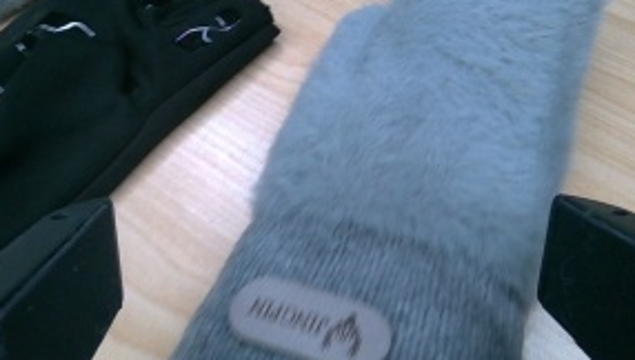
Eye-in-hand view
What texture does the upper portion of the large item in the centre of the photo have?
It has a soft, fuzzy texture resembling short plush fur.
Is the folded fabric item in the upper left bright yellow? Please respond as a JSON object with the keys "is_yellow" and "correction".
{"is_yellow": false, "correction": "The folded fabric item in the upper left is black."}
What distance separates the point near (41, 96) from the camera?
17.1 centimeters
Range to pixel (407, 145)?
15.0 centimeters
Need depth of pixel (214, 54) from the camera.
18.9 centimeters
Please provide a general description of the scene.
A grey, fuzzy knitted item with a ribbed band and an oval label lies on a light wooden surface. A dark fabric item with shiny, light-coloured markings rests to the upper left. Two dark gripper fingers are visible at the left and right edges of the view.
